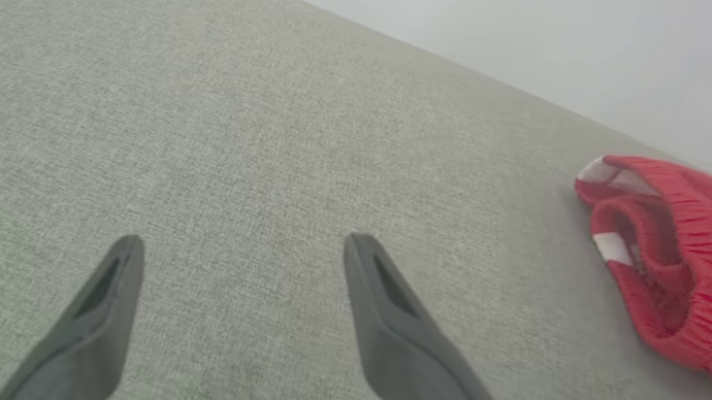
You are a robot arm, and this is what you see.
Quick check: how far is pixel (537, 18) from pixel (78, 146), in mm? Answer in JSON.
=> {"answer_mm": 578}
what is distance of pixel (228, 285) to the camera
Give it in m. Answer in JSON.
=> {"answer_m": 0.183}
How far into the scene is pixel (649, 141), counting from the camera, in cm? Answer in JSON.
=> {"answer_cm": 71.8}
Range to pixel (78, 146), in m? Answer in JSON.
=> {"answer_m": 0.197}
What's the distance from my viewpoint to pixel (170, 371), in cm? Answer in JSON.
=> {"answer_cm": 15.3}
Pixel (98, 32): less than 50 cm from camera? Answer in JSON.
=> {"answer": true}
